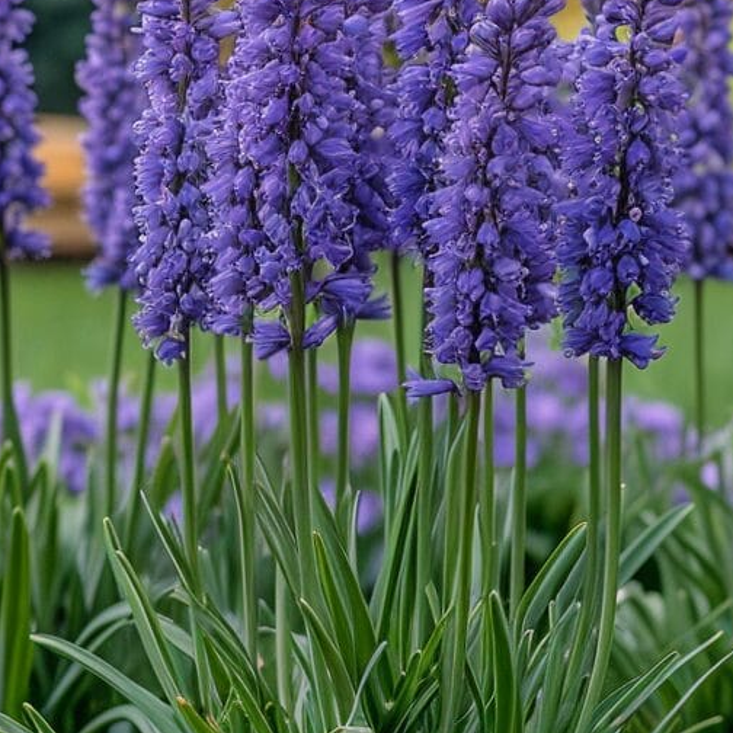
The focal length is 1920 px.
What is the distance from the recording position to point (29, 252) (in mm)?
3413

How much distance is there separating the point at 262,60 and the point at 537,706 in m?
0.95

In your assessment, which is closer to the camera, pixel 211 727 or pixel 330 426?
pixel 211 727

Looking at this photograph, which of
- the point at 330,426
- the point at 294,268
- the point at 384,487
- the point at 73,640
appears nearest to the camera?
the point at 294,268

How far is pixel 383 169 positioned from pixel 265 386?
3829 millimetres

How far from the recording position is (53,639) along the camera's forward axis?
2.57 meters

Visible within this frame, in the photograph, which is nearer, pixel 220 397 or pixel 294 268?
pixel 294 268

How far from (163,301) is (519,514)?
542 mm

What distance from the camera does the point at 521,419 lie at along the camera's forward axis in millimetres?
2461

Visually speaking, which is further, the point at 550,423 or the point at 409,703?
the point at 550,423

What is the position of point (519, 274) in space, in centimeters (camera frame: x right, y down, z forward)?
(18, -11, 230)

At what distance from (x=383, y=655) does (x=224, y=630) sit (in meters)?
0.21

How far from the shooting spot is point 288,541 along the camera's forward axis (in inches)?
103

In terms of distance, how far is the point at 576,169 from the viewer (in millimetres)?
2417

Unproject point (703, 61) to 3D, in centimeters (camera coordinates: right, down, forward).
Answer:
(65, -59, 372)

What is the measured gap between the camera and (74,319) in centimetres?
926

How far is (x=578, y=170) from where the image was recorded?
242 centimetres

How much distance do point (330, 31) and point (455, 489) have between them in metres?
0.63

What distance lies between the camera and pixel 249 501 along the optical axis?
99.6 inches

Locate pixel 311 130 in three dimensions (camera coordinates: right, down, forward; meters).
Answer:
(-0.07, -0.28, 2.30)

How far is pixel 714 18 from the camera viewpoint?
3716 mm

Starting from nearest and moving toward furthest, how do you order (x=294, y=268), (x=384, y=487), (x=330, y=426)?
(x=294, y=268) < (x=384, y=487) < (x=330, y=426)

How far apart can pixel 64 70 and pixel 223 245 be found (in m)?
12.5
